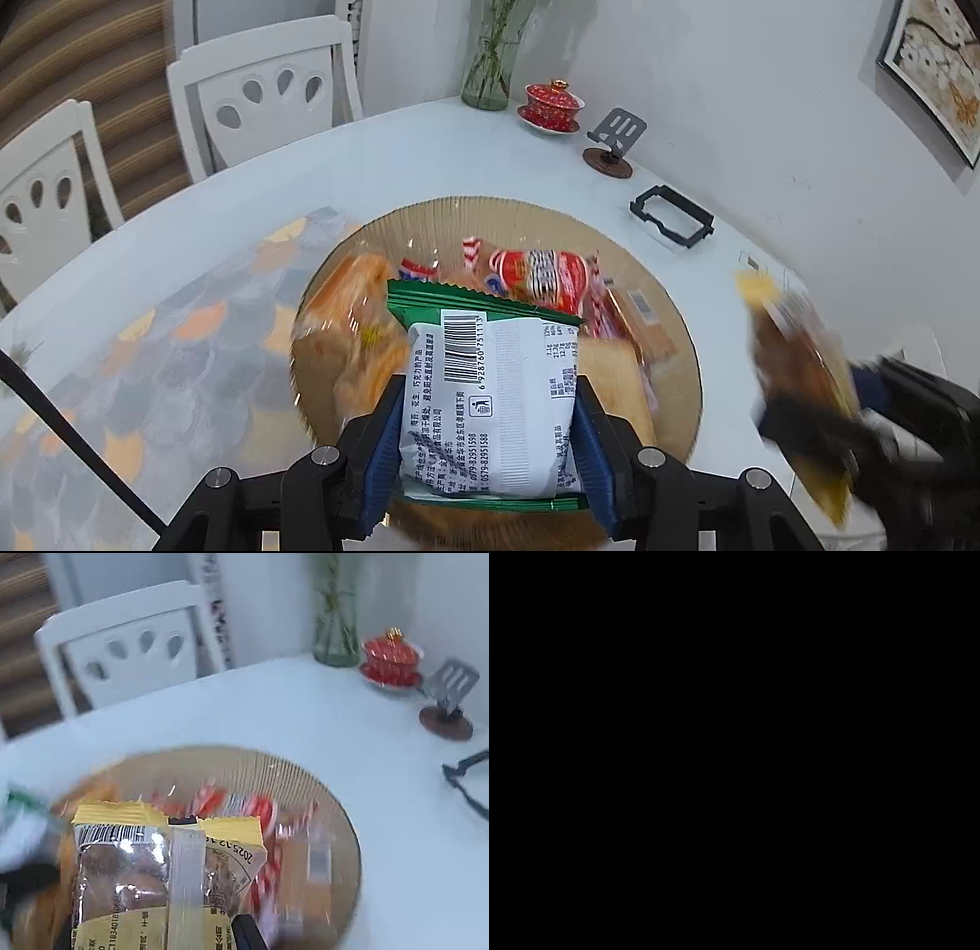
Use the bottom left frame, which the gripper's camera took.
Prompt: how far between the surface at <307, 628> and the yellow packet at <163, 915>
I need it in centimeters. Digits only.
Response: 78.3

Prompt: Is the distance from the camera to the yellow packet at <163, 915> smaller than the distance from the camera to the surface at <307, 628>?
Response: yes

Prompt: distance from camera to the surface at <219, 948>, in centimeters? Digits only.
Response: 9.9

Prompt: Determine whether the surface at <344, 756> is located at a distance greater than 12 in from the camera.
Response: yes

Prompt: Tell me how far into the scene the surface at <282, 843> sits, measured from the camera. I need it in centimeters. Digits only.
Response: 27.7

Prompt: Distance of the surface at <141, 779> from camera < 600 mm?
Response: yes

